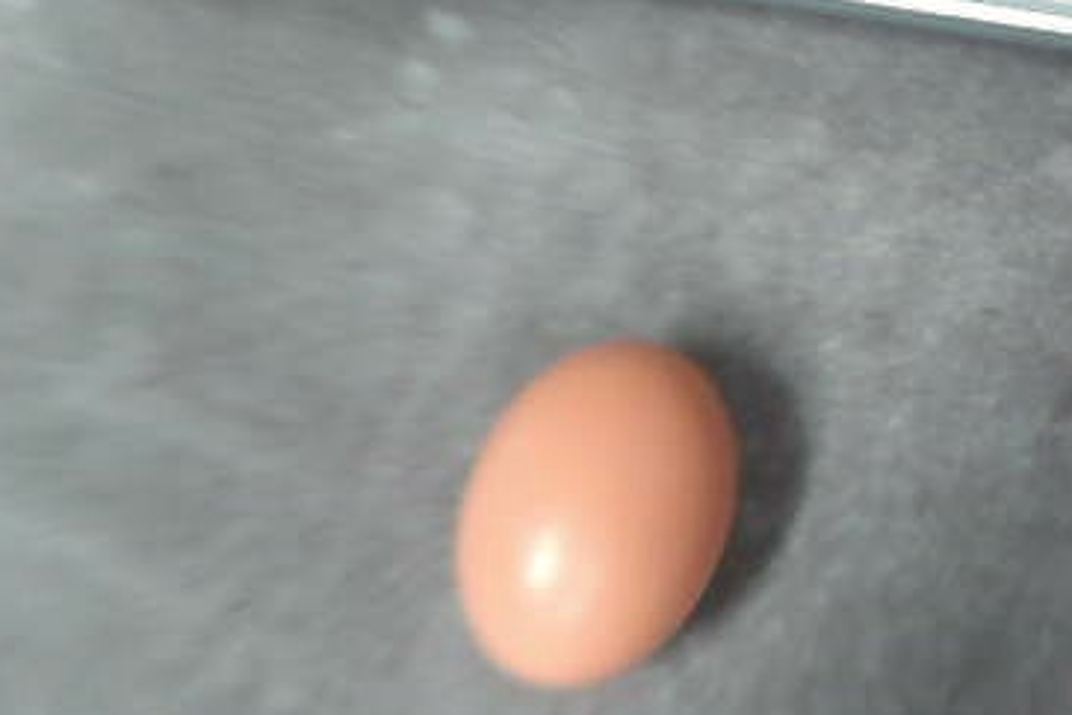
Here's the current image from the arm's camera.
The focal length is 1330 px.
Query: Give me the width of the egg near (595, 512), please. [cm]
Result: It's about 4.3 cm across.
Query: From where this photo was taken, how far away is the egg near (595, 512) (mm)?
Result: It's roughly 208 mm from the lens.
